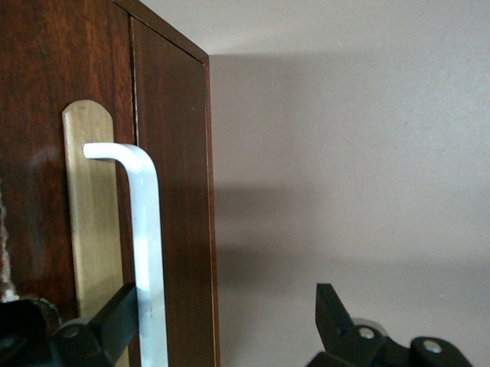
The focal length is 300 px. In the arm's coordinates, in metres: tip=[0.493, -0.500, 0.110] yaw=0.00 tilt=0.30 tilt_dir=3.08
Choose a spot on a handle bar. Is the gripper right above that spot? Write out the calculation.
Handle bar: pixel (146, 253)
Where the gripper would land: (274, 243)
Offset right in the image ≈ -0.026 m
Offset up in the image ≈ 0.035 m, ignoring height (the point only appears below the landing spot because of the viewpoint)
Image right, in the arm's axes = (cos(yaw), sin(yaw)) = (cos(0.00), sin(0.00)) = (1.000, 0.000)
Image up, in the arm's axes = (-sin(yaw), cos(yaw)) = (0.000, 1.000)
Move = offset right · image right + offset up · image up = -0.026 · (1.000, 0.000) + 0.035 · (0.000, 1.000) = (-0.026, 0.035) m
Goal = tip + move = (0.493, -0.500) + (-0.026, 0.035) = (0.467, -0.465) m
Length of the move = √((-0.026)² + 0.035²) = 0.044 m
Lined up (within 0.02 m)? 0.044 ≥ 0.02, so no
